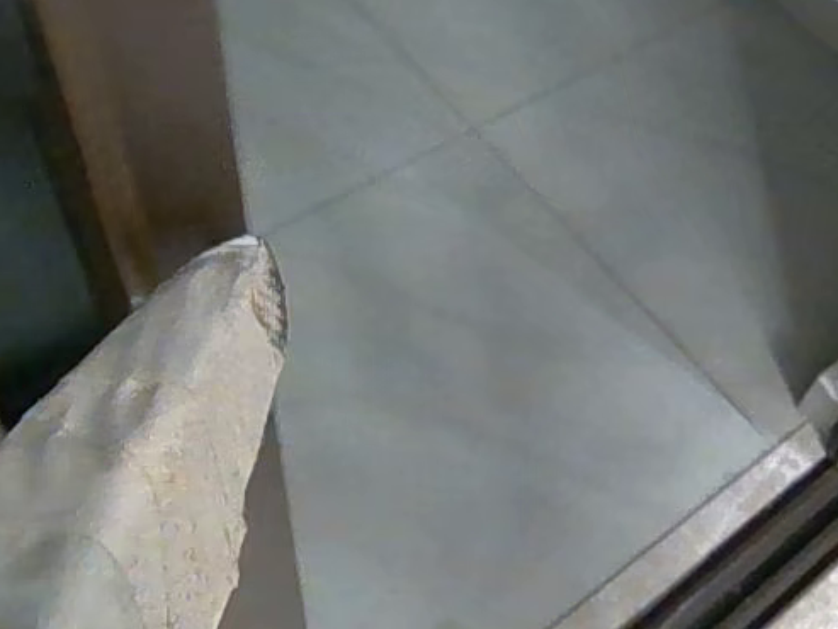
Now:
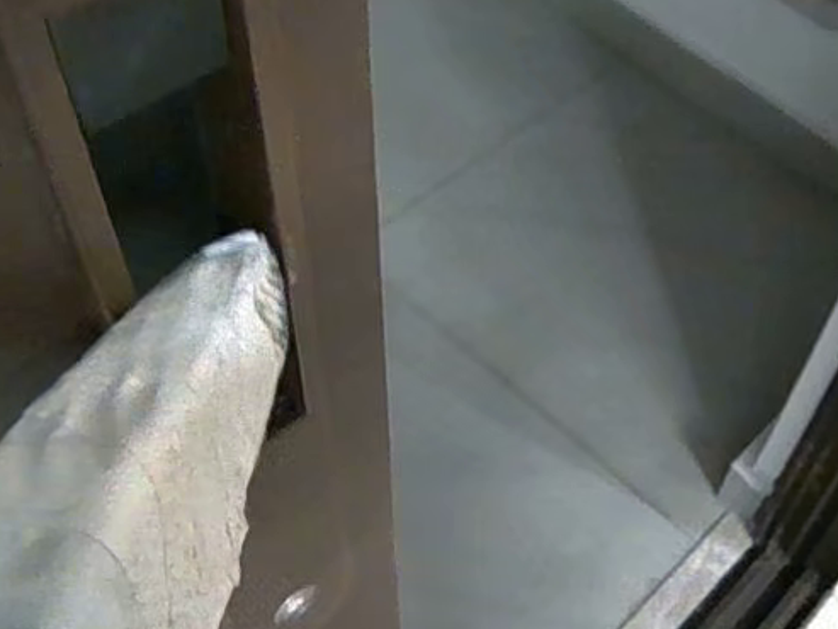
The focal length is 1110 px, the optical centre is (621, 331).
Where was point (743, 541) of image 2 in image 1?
[817, 451]
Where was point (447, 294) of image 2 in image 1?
[567, 185]
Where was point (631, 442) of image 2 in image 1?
[723, 346]
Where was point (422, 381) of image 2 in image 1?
[535, 261]
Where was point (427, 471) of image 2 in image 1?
[531, 344]
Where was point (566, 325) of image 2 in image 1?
[674, 230]
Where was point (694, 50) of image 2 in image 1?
out of view
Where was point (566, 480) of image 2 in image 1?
[659, 371]
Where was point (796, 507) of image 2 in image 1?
out of view
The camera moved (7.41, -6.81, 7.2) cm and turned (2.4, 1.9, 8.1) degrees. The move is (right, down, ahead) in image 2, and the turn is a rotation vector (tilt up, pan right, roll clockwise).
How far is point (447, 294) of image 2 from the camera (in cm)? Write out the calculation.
In image 1: (567, 185)
Lens distortion: small
Corrected for the turn = (567, 185) rotated by (-2.4, -1.9, -8.1) degrees = (514, 243)
Disparity in x = 514 - 447 = 67 px
Pixels from centre = 514 - 621 = -107 px
Depth = (focal length * move right - pixels from centre * move ahead) / disparity = (1110 * 7.41 - (-107) * 7.2) / 67 = (8225.1 - (-770.4)) / 67 = 8995.5 / 67 = 134.3 cm
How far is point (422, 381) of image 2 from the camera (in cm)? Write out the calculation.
In image 1: (535, 261)
Lens distortion: small
Corrected for the turn = (535, 261) rotated by (-2.4, -1.9, -8.1) degrees = (492, 323)
Disparity in x = 492 - 422 = 70 px
Pixels from centre = 492 - 621 = -129 px
Depth = (focal length * move right - pixels from centre * move ahead) / disparity = (1110 * 7.41 - (-129) * 7.2) / 70 = (8225.1 - (-928.8)) / 70 = 9153.9 / 70 = 130.8 cm
